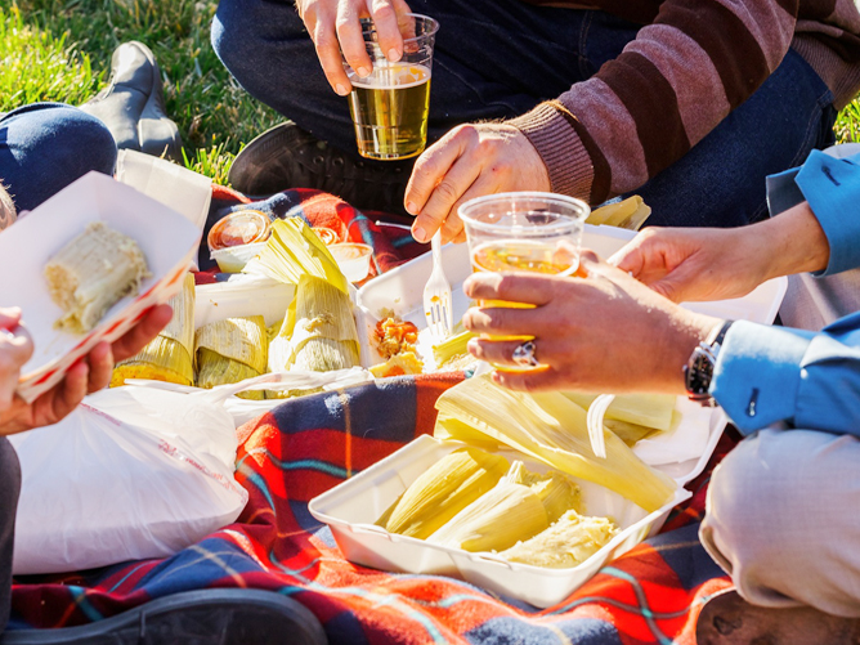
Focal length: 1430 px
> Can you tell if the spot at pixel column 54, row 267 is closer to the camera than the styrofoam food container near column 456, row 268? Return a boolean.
True
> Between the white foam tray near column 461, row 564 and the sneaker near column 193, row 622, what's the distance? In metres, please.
0.181 m.
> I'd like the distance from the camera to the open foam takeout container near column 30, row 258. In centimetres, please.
88.8 cm.
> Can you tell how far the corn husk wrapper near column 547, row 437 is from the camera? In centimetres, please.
102.1 cm.
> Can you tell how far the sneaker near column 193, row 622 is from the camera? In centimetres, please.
86.6 cm.
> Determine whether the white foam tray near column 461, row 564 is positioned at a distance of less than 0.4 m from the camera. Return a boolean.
False
